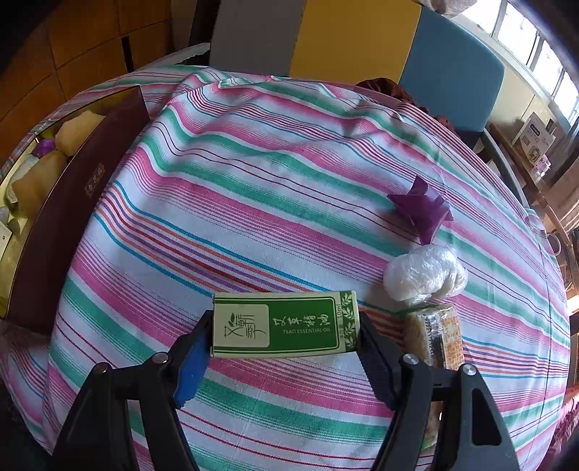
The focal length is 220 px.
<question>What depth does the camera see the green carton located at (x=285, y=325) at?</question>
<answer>Roughly 3.9 in from the viewpoint.</answer>
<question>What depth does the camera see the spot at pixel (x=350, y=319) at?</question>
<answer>Roughly 4.0 in from the viewpoint.</answer>
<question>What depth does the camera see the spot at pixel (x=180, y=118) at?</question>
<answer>Roughly 7.7 in from the viewpoint.</answer>
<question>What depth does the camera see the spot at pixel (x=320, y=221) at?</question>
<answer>Roughly 6.4 in from the viewpoint.</answer>
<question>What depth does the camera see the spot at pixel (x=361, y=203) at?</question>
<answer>Roughly 7.0 in from the viewpoint.</answer>
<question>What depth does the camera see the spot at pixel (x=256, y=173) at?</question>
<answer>Roughly 6.9 in from the viewpoint.</answer>
